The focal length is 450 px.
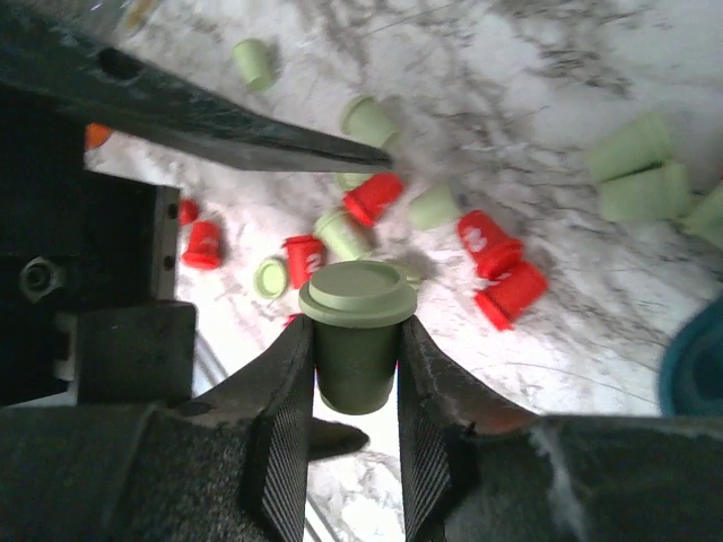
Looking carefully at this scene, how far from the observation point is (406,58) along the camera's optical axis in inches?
14.18

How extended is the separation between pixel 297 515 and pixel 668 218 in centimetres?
26.0

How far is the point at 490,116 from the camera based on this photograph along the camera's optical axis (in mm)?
324

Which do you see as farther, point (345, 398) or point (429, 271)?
point (429, 271)

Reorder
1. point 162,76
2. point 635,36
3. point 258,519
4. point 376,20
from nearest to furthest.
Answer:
point 258,519 < point 162,76 < point 635,36 < point 376,20

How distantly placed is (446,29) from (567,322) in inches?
9.46

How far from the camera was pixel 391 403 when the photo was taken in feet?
1.12

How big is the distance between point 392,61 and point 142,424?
38.4 centimetres

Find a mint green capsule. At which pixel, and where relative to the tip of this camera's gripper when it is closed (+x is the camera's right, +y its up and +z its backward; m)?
(356, 333), offset (0.004, 0.001, 0.023)

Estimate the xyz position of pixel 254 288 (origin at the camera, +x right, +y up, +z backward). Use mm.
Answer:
(-100, -14, -408)

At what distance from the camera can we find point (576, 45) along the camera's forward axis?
0.30 meters

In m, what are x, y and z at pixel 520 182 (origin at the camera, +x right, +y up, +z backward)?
(0.110, 0.064, -0.311)

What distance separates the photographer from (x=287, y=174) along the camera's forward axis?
408mm

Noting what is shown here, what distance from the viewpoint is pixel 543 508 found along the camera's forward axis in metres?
0.03

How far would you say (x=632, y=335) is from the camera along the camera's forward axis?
10.73 inches

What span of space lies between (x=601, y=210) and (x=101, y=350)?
28.6 centimetres

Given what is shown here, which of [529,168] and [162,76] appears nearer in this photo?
[162,76]

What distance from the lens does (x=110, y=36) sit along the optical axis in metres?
0.56
